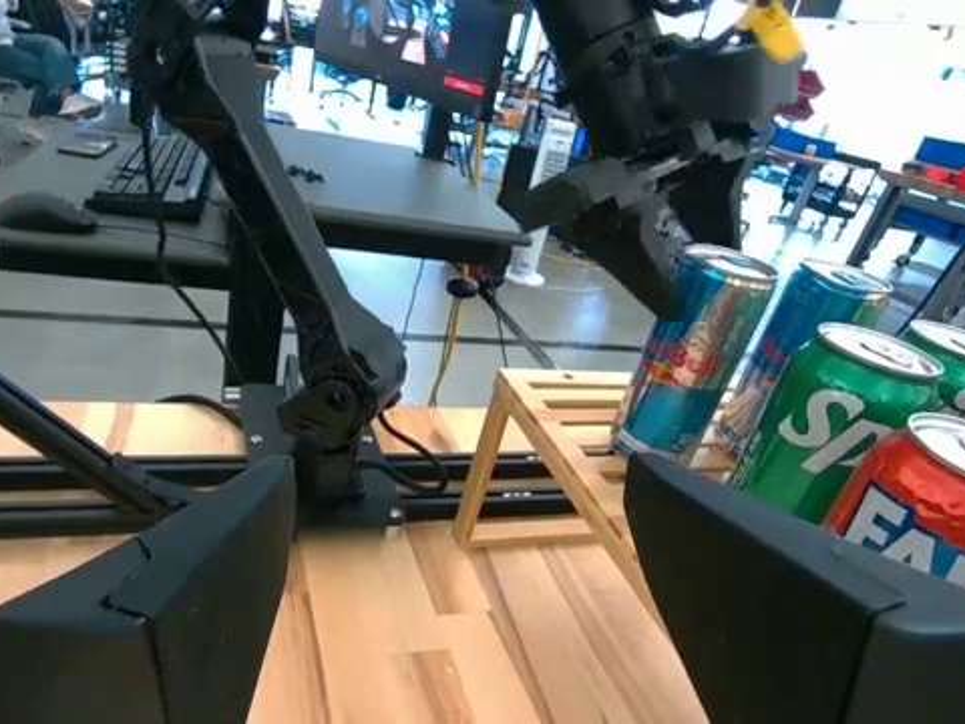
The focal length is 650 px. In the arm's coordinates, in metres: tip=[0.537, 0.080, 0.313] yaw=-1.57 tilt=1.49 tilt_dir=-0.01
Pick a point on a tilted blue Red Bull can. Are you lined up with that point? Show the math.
Tilted blue Red Bull can: pixel (692, 352)
Spot straight below the gripper: below the picture
Gap right in the picture ≈ 0.163 m
Gap up in the picture ≈ 0.242 m
Picture right, in the arm's axes = (cos(yaw), sin(yaw)) = (cos(-1.57), sin(-1.57)) = (0.001, -1.000)
Picture up, in the arm's axes = (-sin(yaw), cos(yaw)) = (1.000, 0.001)
Move = gap right · picture right + gap up · picture up = 0.163 · (0.001, -1.000) + 0.242 · (1.000, 0.001) = (0.242, -0.163) m
Goal = tip + move = (0.537, 0.080) + (0.242, -0.163) = (0.779, -0.083) m
Length of the move = √(0.242² + (-0.163)²) = 0.292 m
Lined up (within 0.02 m)? 0.292 ≥ 0.02, so no
